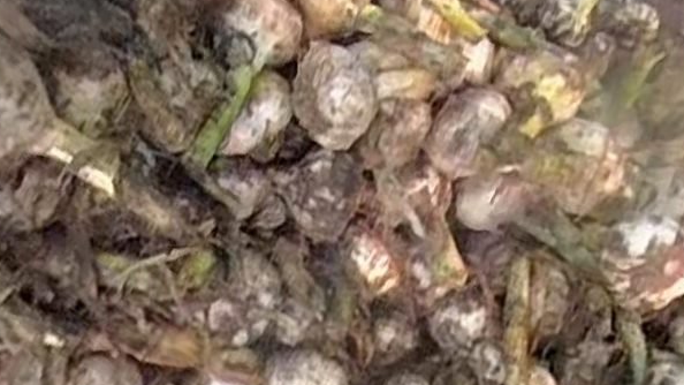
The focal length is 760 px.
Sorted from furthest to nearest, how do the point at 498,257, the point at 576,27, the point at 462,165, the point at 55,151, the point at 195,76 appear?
the point at 576,27, the point at 498,257, the point at 462,165, the point at 195,76, the point at 55,151

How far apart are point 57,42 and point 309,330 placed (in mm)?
233

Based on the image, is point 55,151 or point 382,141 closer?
point 55,151

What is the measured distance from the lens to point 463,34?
1.579 ft

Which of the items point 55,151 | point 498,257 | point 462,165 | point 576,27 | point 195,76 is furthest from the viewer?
point 576,27

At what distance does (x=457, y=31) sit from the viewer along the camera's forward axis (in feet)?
1.580

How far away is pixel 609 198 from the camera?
0.526 m

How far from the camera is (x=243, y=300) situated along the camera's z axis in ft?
1.402

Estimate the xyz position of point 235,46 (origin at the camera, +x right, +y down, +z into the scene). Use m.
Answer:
(-0.059, -0.080, 0.415)

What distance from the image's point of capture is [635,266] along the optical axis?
47.3cm

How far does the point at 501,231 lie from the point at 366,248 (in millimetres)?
126

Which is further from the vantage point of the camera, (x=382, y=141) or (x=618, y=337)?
(x=618, y=337)

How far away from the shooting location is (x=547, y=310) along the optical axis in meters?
0.531

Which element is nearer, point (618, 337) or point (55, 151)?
point (55, 151)

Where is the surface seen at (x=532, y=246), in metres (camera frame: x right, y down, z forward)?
(0.138, 0.039, 0.546)

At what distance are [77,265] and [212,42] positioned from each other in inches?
5.93

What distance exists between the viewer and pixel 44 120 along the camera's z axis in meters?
0.288

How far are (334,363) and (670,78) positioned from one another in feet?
1.644

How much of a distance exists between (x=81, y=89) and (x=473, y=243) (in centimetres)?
31.7

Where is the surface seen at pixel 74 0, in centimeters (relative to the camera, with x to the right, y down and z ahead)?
(-11.5, -8.2, 32.4)

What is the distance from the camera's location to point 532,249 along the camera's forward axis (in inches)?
21.50

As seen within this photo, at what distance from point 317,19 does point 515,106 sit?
0.472ft

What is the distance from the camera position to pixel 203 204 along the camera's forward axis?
1.356ft
